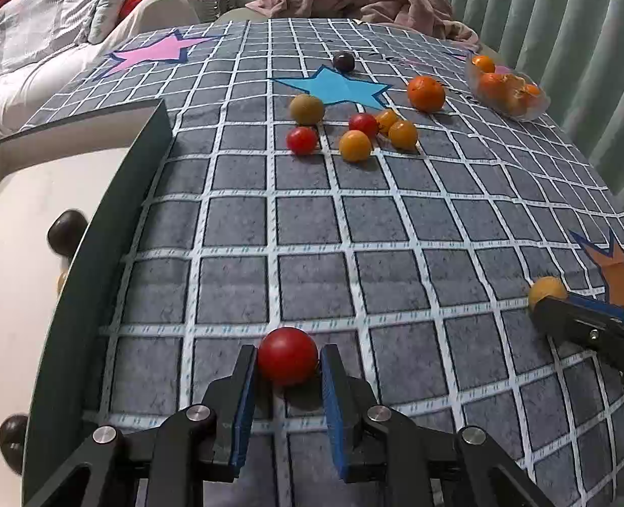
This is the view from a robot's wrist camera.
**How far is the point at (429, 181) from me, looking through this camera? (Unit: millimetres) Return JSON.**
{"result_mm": 204}

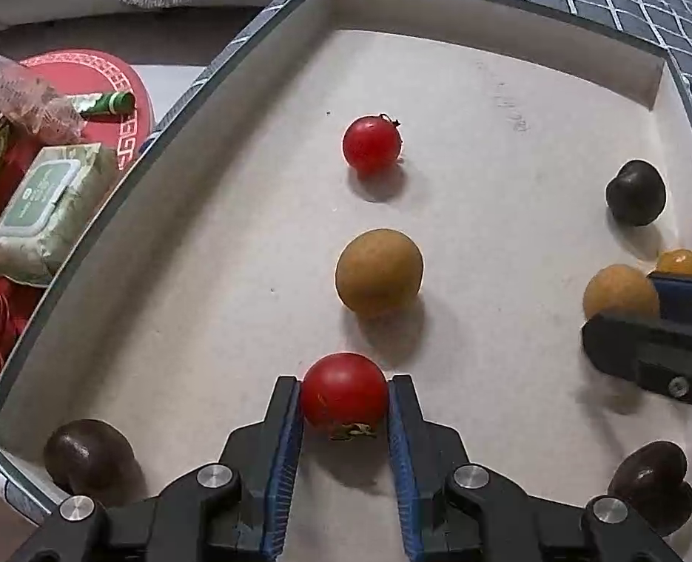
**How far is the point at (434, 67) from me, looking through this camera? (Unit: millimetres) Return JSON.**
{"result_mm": 215}

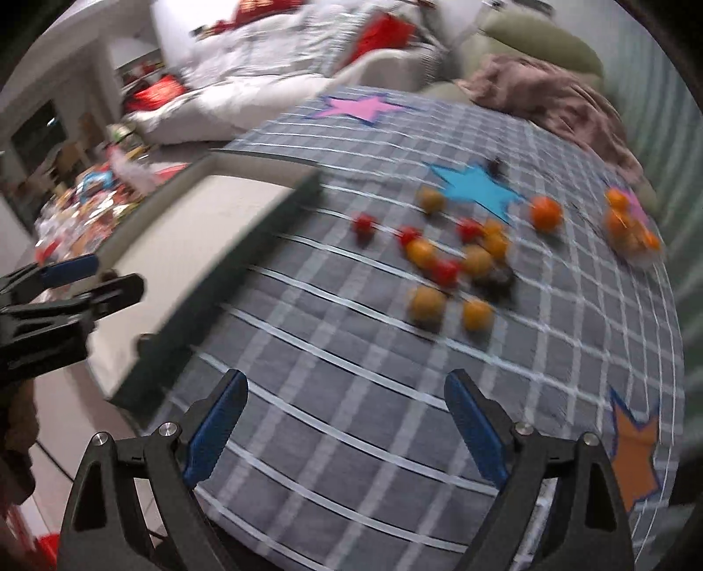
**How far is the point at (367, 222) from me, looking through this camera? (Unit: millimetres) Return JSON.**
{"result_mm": 218}

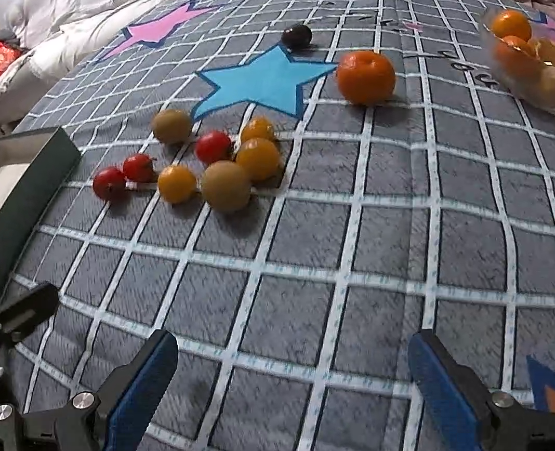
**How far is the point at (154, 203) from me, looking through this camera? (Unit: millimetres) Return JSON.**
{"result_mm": 181}

